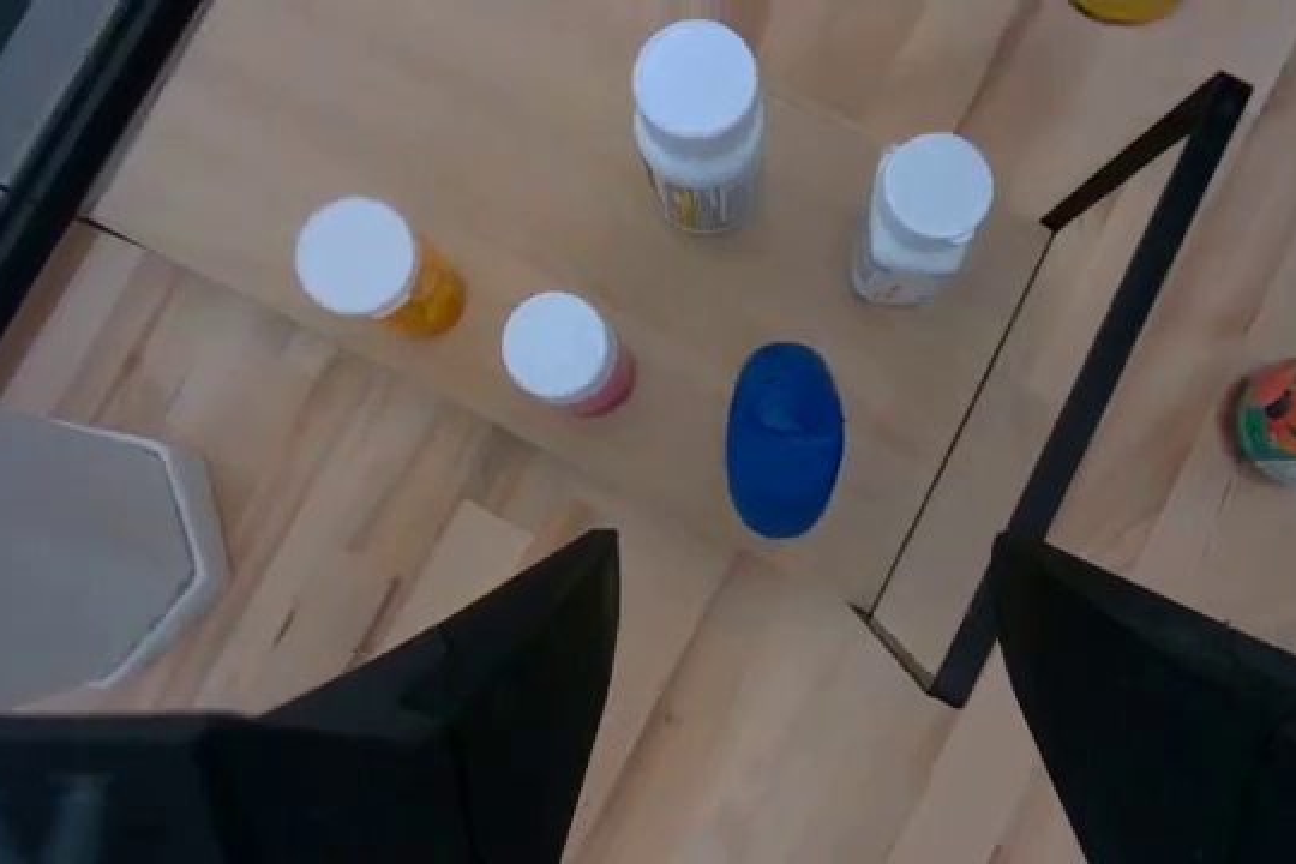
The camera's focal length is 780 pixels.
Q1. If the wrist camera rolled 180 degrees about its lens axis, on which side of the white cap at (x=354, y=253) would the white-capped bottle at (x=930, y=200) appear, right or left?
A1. left

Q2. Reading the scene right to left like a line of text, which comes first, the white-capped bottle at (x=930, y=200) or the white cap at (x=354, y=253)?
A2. the white-capped bottle

